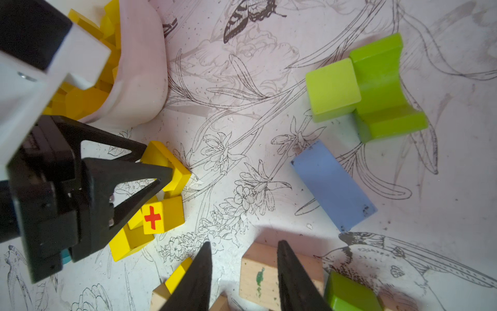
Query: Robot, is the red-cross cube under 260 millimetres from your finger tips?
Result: Yes
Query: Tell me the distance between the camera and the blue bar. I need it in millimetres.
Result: Approximately 129 millimetres
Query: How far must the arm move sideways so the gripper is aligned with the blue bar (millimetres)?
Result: 65 millimetres right
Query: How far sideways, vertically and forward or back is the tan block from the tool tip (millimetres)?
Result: 12 millimetres right, 46 millimetres down and 18 millimetres forward
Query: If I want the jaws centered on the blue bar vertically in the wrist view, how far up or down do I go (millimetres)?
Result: 9 millimetres up
